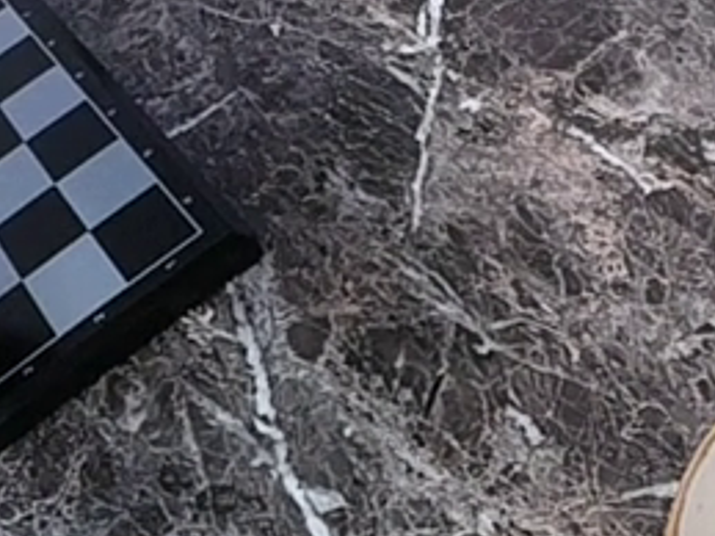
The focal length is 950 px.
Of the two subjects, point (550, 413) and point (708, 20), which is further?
point (708, 20)

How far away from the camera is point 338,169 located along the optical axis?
365mm

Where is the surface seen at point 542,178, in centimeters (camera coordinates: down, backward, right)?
(-3.4, -34.8, 6.9)

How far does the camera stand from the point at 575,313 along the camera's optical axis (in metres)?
0.316

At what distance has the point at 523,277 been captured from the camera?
326 millimetres

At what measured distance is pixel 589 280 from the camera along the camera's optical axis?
0.322 meters

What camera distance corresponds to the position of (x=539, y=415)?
0.981 feet

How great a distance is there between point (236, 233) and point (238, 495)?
0.094 m

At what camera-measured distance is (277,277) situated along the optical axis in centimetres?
34.2

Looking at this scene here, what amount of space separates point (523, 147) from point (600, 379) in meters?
0.100

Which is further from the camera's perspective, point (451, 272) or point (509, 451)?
point (451, 272)

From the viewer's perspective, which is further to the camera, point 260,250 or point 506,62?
point 506,62

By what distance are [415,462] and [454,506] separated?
1.9cm

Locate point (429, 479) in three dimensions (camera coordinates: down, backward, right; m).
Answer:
(0.066, -0.293, 0.023)

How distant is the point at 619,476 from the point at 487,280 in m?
0.084

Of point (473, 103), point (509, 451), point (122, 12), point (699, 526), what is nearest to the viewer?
point (699, 526)

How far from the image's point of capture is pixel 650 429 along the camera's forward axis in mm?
290

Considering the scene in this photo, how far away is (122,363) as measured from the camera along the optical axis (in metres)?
0.333

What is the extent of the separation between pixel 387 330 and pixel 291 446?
0.171 feet

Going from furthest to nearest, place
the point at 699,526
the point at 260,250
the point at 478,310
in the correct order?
1. the point at 260,250
2. the point at 478,310
3. the point at 699,526

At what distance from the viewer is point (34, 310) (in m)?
0.332

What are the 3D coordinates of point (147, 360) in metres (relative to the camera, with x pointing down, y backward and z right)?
(0.033, -0.333, -0.075)

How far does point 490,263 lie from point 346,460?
3.40 inches
